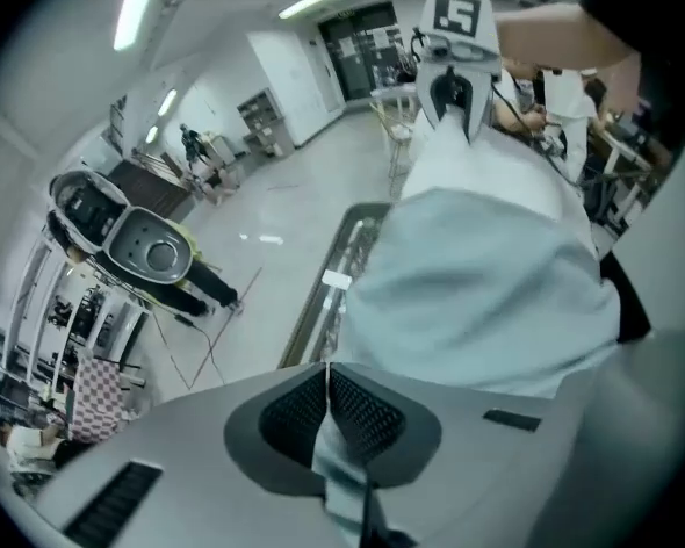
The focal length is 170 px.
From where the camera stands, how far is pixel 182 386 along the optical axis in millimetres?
978

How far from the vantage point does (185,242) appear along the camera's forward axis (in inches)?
29.14

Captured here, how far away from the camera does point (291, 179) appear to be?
2.257m

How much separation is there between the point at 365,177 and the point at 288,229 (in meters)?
1.015

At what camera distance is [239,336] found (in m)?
1.132

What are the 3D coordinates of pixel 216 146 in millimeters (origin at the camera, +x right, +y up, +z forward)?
(-2971, 3103, 3068)

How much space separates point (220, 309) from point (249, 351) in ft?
1.826

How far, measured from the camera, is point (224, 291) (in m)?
1.108

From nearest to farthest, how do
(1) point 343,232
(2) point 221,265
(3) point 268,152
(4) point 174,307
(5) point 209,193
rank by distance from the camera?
(1) point 343,232 < (4) point 174,307 < (2) point 221,265 < (5) point 209,193 < (3) point 268,152

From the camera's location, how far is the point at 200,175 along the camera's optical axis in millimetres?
2289

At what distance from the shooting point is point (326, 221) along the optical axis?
154.3 centimetres

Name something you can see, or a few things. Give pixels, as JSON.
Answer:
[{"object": "blue-grey fabric", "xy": [340, 468]}]

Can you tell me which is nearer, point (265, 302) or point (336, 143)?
point (265, 302)

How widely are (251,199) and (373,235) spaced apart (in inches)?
102.46

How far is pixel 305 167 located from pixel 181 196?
12.422ft

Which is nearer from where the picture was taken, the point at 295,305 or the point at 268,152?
the point at 295,305

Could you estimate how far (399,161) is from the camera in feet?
5.792

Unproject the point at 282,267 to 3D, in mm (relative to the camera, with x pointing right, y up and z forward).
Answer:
(-488, 53, 1380)
